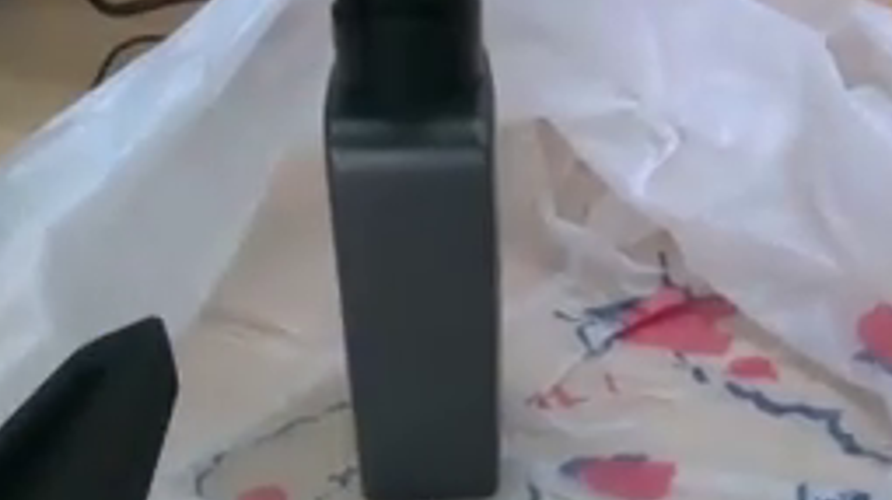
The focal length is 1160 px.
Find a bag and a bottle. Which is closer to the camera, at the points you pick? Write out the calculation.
Bag: at (862, 155), depth: about 34.5 cm
Bottle: at (414, 225), depth: about 24.4 cm
Comparison: 24.4 < 34.5
Answer: bottle
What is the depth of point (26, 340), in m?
0.243
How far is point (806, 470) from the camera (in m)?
0.307
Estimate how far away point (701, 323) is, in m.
0.364
